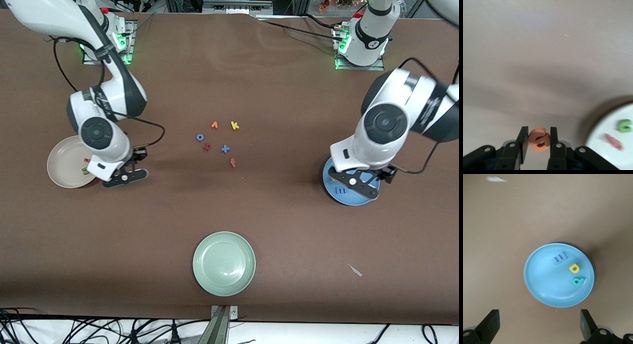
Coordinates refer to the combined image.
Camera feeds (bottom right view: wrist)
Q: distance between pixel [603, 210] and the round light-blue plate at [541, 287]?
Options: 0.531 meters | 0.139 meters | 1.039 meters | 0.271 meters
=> 0.271 meters
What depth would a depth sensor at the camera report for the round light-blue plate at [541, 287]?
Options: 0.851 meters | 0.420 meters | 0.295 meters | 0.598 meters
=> 0.420 meters
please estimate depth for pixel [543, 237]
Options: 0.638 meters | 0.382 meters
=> 0.382 meters
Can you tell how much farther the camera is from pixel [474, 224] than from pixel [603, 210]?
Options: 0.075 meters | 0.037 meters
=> 0.075 meters
